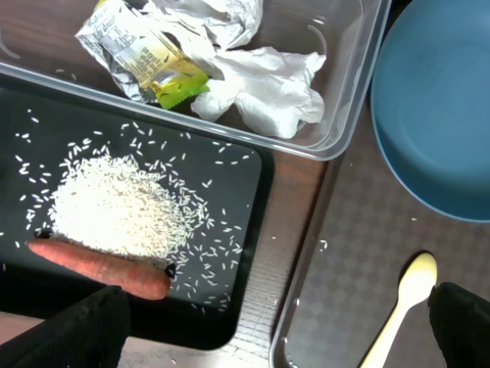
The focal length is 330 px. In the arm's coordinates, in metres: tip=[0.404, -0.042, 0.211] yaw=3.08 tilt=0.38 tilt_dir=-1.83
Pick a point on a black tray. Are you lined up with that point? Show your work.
Black tray: at (28, 287)
Spot straight below the gripper: (257, 201)
Gap right in the image ≈ -0.213 m
Gap up in the image ≈ -0.082 m
Image right, in the arm's axes = (cos(yaw), sin(yaw)) = (cos(3.08), sin(3.08)) = (-0.998, 0.062)
Image up, in the arm's axes = (-sin(yaw), cos(yaw)) = (-0.062, -0.998)
Move = gap right · image right + gap up · image up = -0.213 · (-0.998, 0.062) + (-0.082) · (-0.062, -0.998) = (0.218, 0.069) m
Target = tip + move = (0.404, -0.042) + (0.218, 0.069) = (0.622, 0.027) m
Distance to move = √(0.218² + 0.069²) = 0.229 m
Lined up (within 0.02 m)? 0.229 ≥ 0.02, so no
